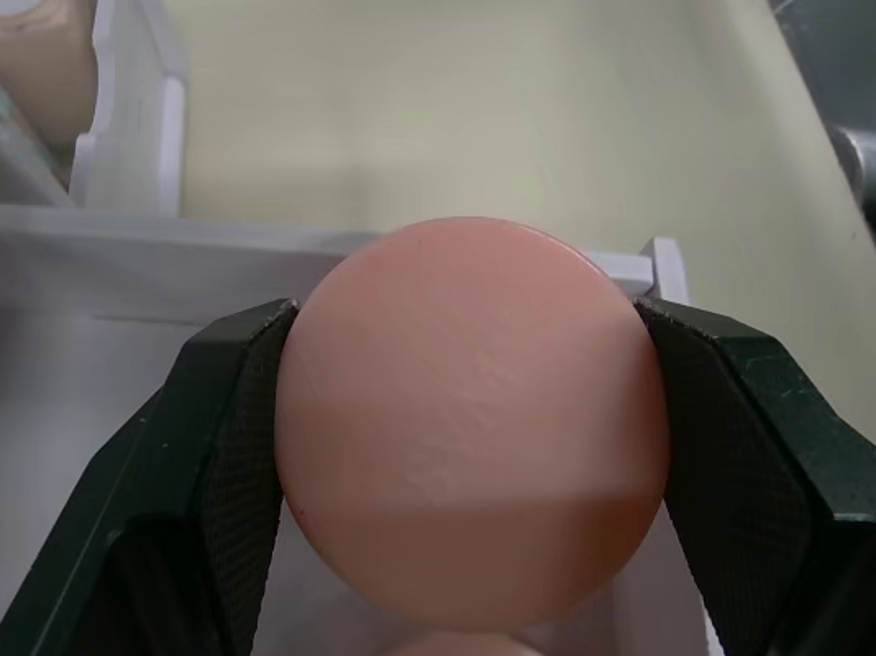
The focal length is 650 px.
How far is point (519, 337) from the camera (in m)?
0.08
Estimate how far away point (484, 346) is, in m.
0.08
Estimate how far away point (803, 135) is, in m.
0.26
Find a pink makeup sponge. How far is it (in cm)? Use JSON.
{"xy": [474, 441], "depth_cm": 7.7}
